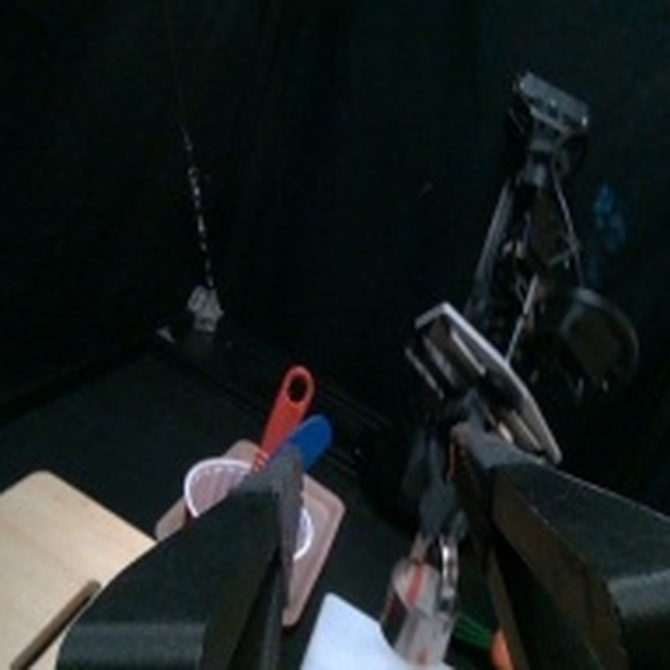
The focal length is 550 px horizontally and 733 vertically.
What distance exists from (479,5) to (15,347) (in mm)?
725

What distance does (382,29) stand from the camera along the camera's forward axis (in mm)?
874

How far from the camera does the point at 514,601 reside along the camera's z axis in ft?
0.36

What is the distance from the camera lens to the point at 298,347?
3.244 ft

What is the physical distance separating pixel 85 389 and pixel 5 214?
18.2 cm

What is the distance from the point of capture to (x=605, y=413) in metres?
0.91

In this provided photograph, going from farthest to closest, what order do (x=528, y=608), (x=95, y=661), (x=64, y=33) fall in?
(x=64, y=33)
(x=528, y=608)
(x=95, y=661)

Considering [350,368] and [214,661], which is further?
[350,368]

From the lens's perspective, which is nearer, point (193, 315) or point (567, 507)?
point (567, 507)

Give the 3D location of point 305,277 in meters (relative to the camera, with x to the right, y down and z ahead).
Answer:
(-0.050, -0.074, 0.965)

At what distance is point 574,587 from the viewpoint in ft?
0.26

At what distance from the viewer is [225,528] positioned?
0.10 m

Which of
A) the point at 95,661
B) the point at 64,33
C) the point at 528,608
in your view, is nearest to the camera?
the point at 95,661

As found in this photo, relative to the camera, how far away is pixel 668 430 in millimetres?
894

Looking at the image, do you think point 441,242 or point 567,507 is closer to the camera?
point 567,507

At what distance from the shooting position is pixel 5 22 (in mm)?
491

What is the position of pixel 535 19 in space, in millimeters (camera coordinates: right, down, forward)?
(307, -361, 830)

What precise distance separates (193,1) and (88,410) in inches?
15.69

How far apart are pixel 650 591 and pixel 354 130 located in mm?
882

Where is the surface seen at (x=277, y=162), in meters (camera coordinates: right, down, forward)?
(-0.096, -0.219, 0.946)

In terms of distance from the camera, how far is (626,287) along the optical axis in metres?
0.87

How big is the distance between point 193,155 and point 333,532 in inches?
17.99

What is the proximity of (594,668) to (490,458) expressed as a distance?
0.122ft
